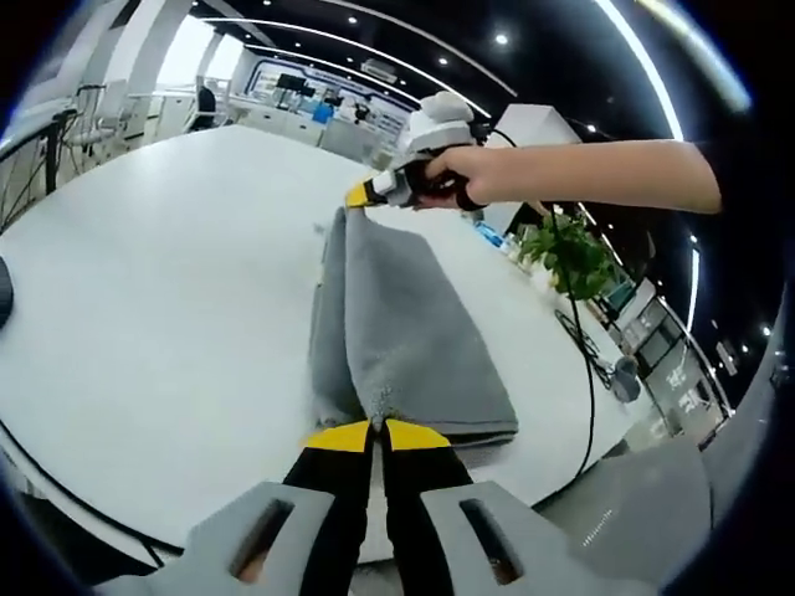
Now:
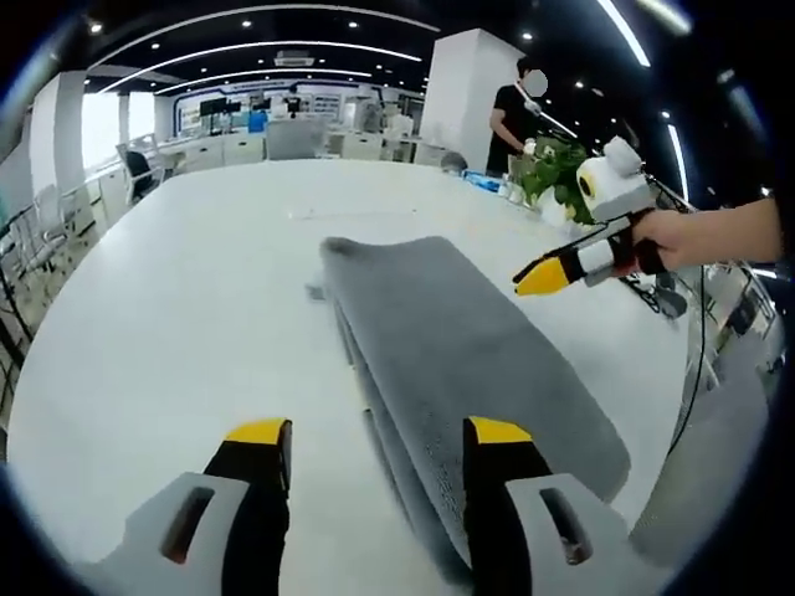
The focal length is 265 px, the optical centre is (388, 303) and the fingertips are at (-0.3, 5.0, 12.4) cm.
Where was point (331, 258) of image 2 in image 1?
[339, 223]
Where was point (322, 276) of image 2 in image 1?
[328, 238]
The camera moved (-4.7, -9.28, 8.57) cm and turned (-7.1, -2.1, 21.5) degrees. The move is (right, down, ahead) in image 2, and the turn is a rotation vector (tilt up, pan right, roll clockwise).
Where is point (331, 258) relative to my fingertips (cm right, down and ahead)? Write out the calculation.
Same point in image 1: (339, 223)
Lens distortion: too large to triangulate
Estimated depth: about 26.8 cm
Right of the camera = (x - centre x) * depth / focal length = (331 - 388) * 26.8 / 265 = -5.8 cm
Down from the camera = (y - centre y) * depth / focal length = (258 - 303) * 26.8 / 265 = -4.6 cm
Offset = (right, down, depth) - fingertips = (-5.8, -4.6, 26.8) - (-0.3, 5.0, 12.4) = (-5.5, -9.6, 14.4) cm
Between the fingers? no
